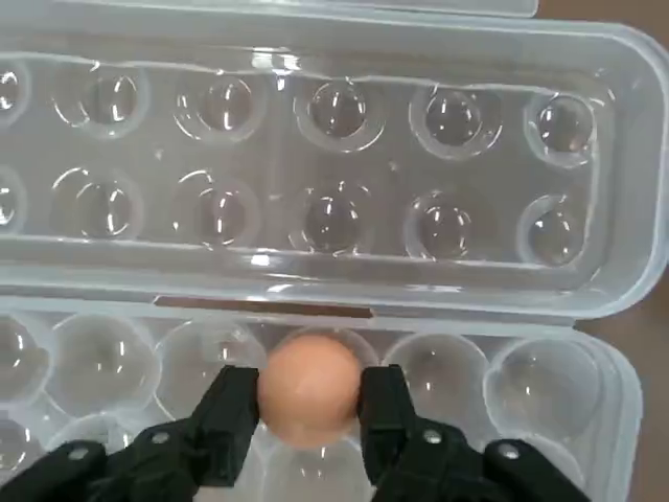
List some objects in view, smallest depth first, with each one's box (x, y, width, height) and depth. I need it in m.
clear plastic egg carton: [0, 18, 666, 297], 0.167 m
clear plastic egg carton: [0, 302, 641, 200], 0.178 m

